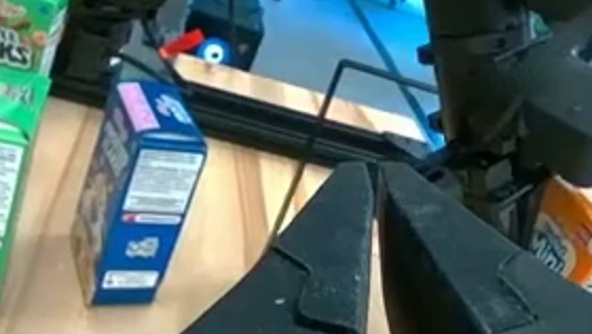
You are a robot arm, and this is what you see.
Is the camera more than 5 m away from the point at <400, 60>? no
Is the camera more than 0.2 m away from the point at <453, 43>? yes
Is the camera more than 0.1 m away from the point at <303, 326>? no
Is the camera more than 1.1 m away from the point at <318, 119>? no
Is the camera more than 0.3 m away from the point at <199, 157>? yes
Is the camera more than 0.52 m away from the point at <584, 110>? no
